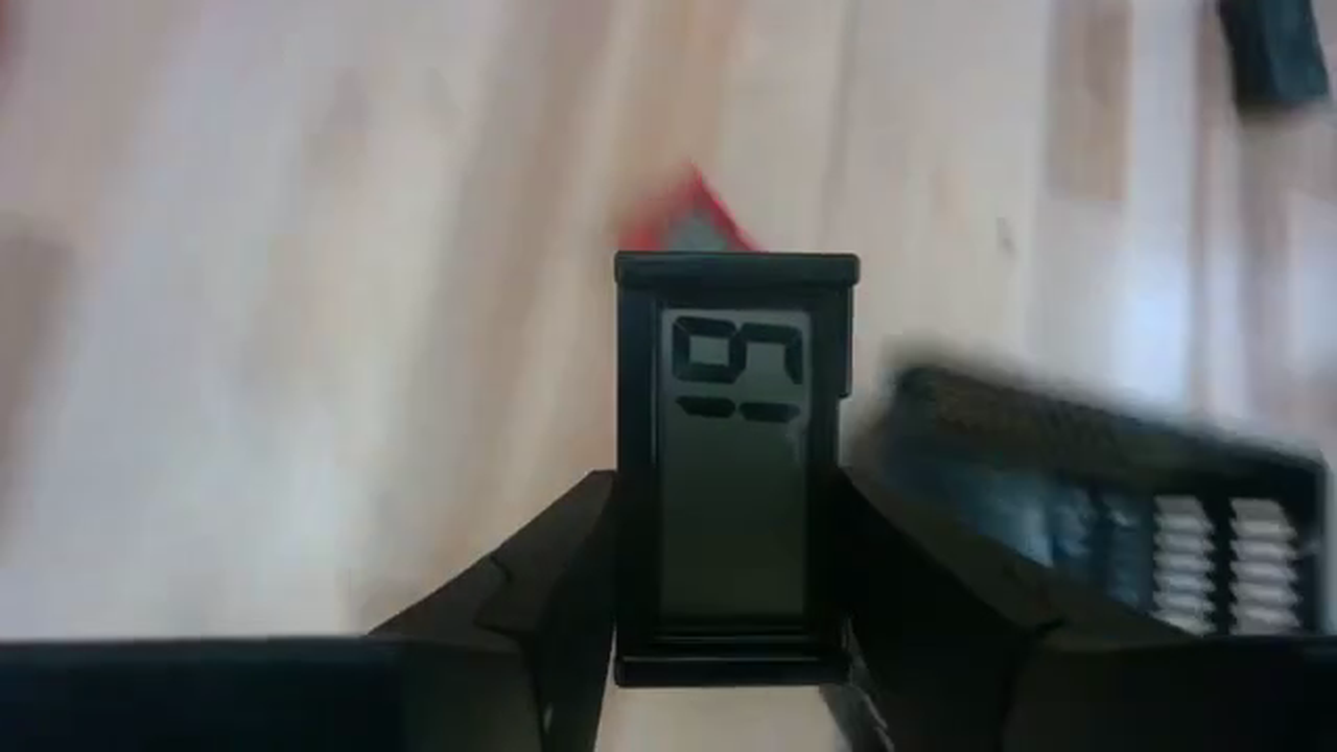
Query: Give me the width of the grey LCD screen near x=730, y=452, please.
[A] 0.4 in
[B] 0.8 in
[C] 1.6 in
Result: B
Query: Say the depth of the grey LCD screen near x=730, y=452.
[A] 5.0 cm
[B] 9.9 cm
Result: B
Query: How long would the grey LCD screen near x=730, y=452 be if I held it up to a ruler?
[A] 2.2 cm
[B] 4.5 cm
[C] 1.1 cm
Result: B
